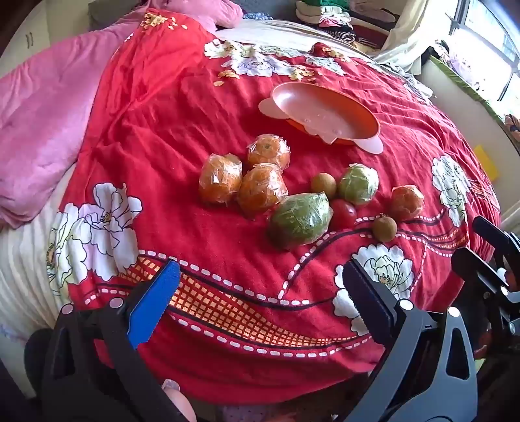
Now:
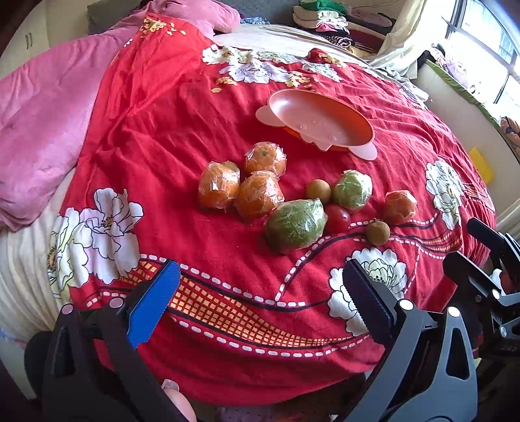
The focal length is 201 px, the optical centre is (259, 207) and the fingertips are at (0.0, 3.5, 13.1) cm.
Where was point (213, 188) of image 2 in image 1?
[214, 181]
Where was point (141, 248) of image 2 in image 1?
[140, 244]
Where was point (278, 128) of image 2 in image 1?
[282, 120]
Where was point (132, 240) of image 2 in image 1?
[130, 235]
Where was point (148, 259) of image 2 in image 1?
[147, 255]
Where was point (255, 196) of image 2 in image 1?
[257, 190]
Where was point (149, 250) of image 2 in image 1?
[148, 246]
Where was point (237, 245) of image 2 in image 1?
[239, 241]
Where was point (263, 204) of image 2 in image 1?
[266, 198]
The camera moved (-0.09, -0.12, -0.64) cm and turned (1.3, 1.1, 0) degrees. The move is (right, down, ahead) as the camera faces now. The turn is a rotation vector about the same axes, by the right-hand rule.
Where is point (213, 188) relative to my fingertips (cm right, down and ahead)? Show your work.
Match in image 1: (214, 181)
Lens distortion: small
Corrected for the turn = (214, 181) rotated by (-1.3, -1.1, 0) degrees = (210, 186)
Parallax in x = 210 - 213 = -3 px, too small to triangulate
Depth ≈ 15.4 cm
Right of the camera = (x - centre x) · depth / focal length = (213 - 259) · 15.4 / 201 = -3.5 cm
Down from the camera = (y - centre y) · depth / focal length = (188 - 207) · 15.4 / 201 = -1.5 cm
Offset = (right, down, depth) - fingertips = (-3.5, -1.5, 15.4) - (0.0, 3.5, 13.1) = (-3.5, -5.0, 2.3) cm
Between the fingers? no
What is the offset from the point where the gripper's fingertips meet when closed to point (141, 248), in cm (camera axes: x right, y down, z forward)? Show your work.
Match in image 1: (140, 244)
Lens distortion: too large to triangulate
Depth ≈ 14.0 cm
Right of the camera ≈ -9.6 cm
Down from the camera ≈ 3.3 cm
Offset = (right, down, depth) - fingertips = (-9.6, 3.3, 14.0) - (0.0, 3.5, 13.1) = (-9.6, -0.2, 0.9) cm
Between the fingers? no
